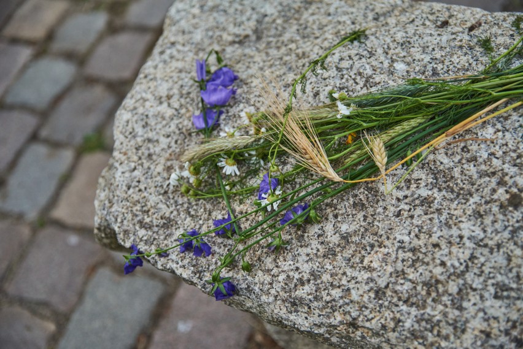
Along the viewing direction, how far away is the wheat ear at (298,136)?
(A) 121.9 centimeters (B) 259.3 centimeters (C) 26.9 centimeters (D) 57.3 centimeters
D
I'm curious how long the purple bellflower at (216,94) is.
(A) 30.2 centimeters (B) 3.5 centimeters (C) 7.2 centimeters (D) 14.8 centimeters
B
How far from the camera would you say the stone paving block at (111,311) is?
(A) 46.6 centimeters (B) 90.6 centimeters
B
